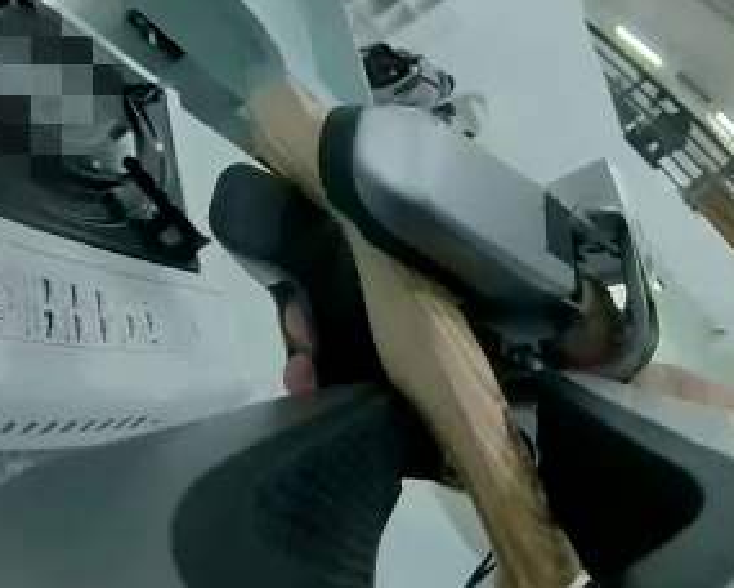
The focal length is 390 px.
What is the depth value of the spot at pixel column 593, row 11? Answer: Its depth is about 540.5 cm.
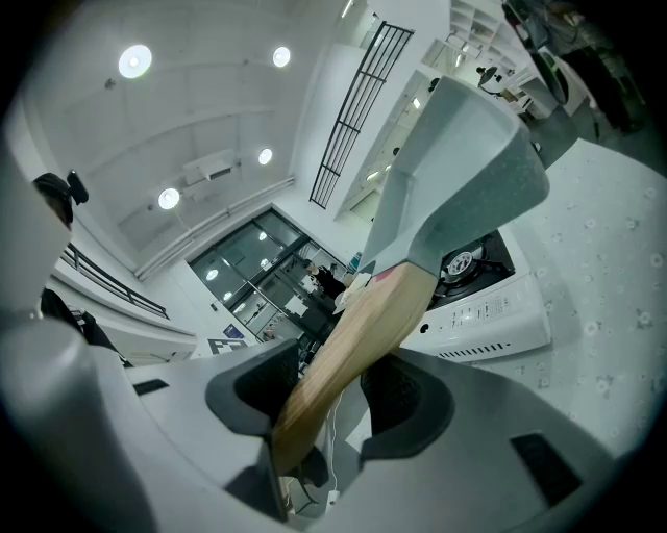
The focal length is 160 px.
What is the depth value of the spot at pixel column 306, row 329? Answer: Its depth is about 419.1 cm.
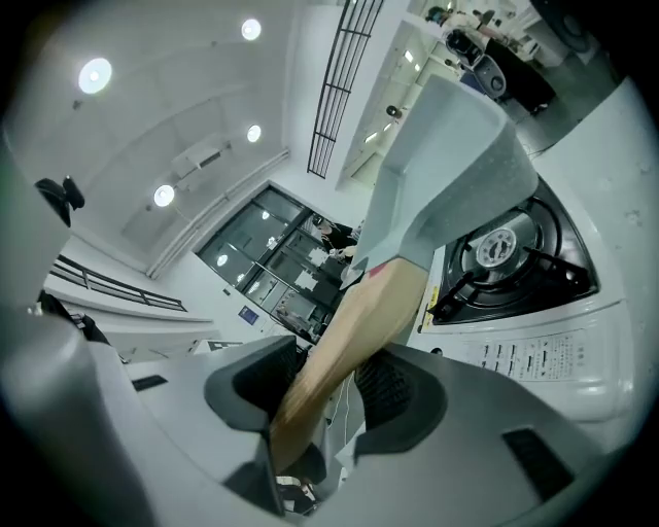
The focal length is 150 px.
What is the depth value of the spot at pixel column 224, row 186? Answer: Its depth is about 451.6 cm.
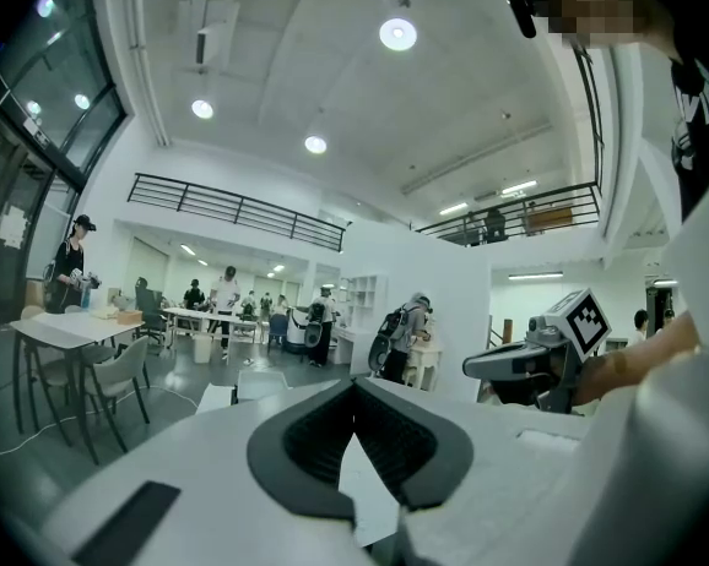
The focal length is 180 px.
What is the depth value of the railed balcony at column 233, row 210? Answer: Its depth is about 427.8 cm.
